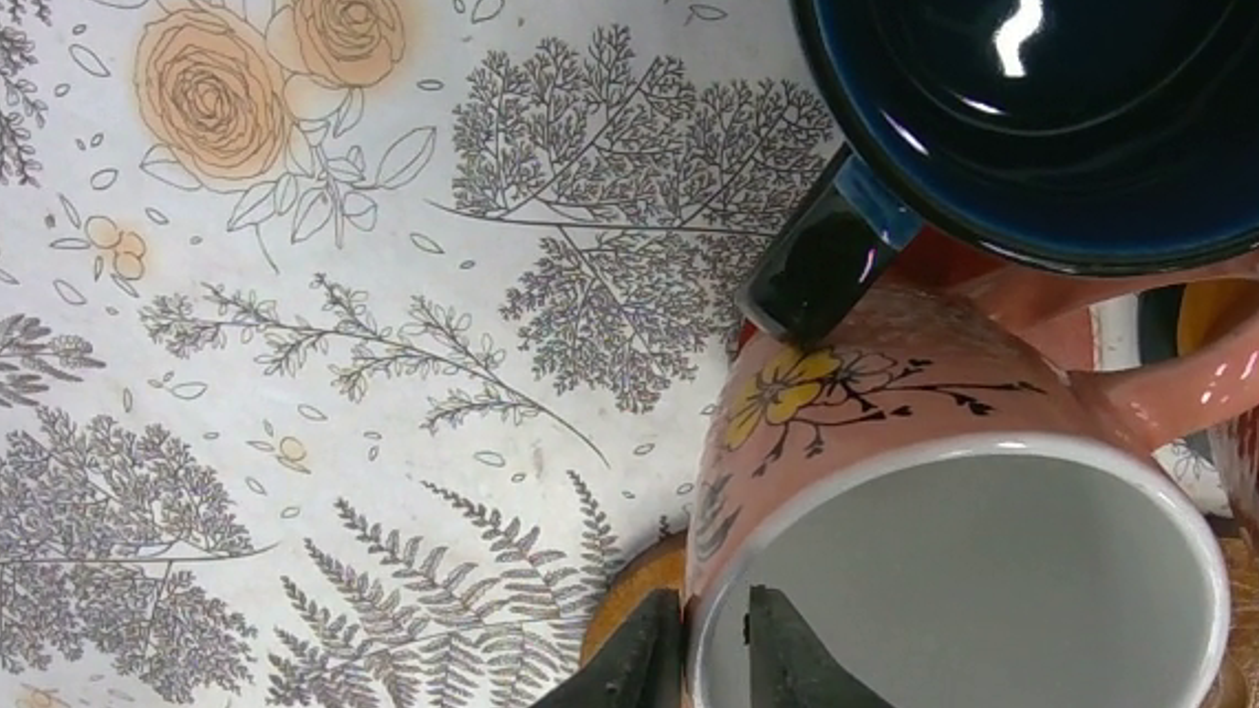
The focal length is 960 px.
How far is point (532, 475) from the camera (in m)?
0.263
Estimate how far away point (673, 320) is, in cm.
23.8
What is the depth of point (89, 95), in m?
0.231
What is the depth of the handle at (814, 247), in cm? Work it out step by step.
Actual span: about 1.5 cm
Endpoints: (787, 224), (864, 290)
Span in pixels = sqrt((864 - 787)^2 + (290 - 224)^2) = 101 px
Depth = focal length * actual span / span in pixels = 960 * 1.5 / 101 = 14.3 cm
